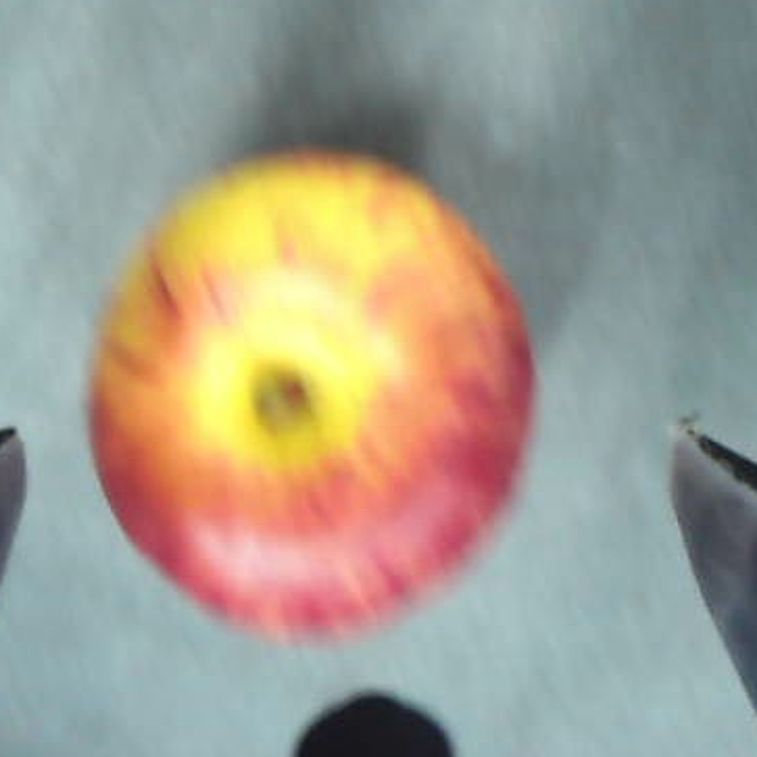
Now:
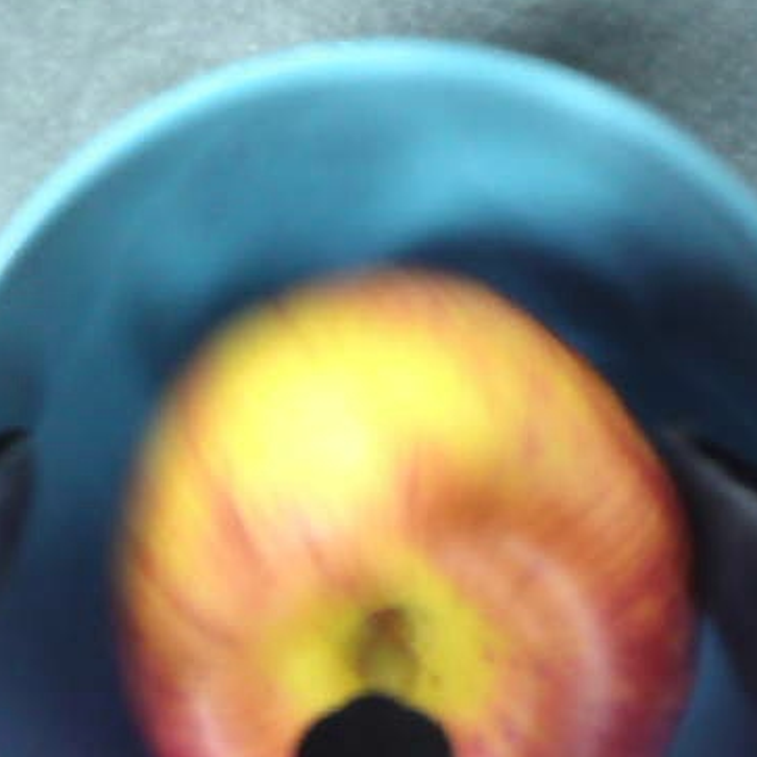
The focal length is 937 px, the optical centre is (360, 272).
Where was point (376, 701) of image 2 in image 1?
on the gripper
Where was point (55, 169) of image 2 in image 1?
out of view
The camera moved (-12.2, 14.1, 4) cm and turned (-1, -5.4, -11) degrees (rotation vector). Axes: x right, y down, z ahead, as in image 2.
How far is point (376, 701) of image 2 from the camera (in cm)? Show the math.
Same point in image 1: it moves with the camera, so can't triangulate
Estimated depth: about 8.6 cm
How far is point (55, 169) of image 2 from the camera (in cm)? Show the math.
Same point in image 1: out of view, so can't triangulate
Estimated depth: about 17.7 cm
